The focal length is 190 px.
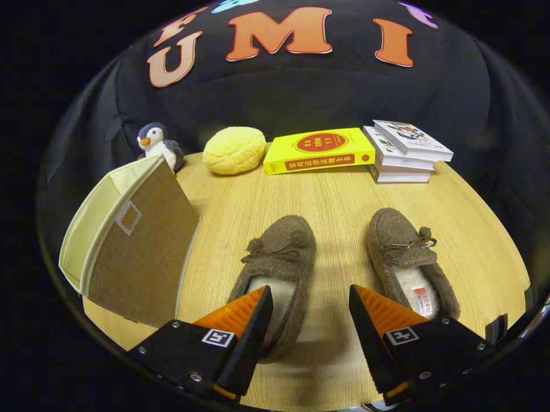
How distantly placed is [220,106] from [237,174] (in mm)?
404

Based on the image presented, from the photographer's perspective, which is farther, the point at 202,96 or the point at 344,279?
the point at 202,96

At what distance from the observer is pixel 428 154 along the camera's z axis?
1.108 feet

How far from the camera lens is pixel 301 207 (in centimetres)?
36.8

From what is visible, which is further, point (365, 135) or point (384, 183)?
point (365, 135)

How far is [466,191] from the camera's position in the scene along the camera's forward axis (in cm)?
31.4

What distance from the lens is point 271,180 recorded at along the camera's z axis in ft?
1.49

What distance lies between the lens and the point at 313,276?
9.81 inches

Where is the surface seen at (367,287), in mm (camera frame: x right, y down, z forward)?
(124, 131, 215)

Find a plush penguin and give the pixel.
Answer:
[157,144]

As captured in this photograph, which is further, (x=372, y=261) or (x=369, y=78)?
(x=369, y=78)

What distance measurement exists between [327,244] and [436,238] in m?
0.21

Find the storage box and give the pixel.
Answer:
[134,246]

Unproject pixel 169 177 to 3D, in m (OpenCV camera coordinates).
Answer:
(-0.177, -0.054, 0.275)

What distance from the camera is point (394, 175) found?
380 mm

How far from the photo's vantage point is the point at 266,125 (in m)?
0.67

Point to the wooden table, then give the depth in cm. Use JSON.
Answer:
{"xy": [334, 194], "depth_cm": 38.3}

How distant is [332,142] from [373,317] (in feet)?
1.53

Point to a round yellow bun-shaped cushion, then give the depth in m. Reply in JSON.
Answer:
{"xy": [234, 150], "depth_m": 0.432}

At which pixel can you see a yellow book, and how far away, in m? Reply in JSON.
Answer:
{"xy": [318, 150], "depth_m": 0.432}

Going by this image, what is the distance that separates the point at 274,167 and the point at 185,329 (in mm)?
431

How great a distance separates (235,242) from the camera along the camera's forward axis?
32.0cm
